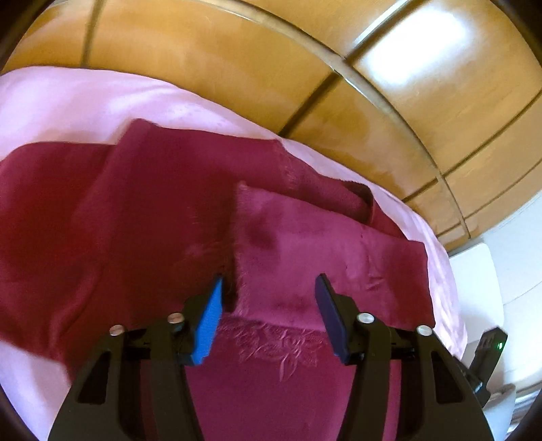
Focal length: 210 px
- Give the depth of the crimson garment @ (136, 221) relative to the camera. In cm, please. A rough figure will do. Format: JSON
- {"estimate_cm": 11}
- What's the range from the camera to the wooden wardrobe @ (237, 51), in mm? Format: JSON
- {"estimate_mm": 229}
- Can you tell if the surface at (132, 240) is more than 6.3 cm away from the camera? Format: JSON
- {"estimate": true}
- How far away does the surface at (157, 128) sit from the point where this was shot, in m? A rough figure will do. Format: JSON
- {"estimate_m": 0.14}
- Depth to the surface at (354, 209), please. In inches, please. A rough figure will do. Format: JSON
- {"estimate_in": 10}
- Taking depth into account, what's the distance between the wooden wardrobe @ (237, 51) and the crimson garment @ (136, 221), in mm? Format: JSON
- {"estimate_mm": 285}
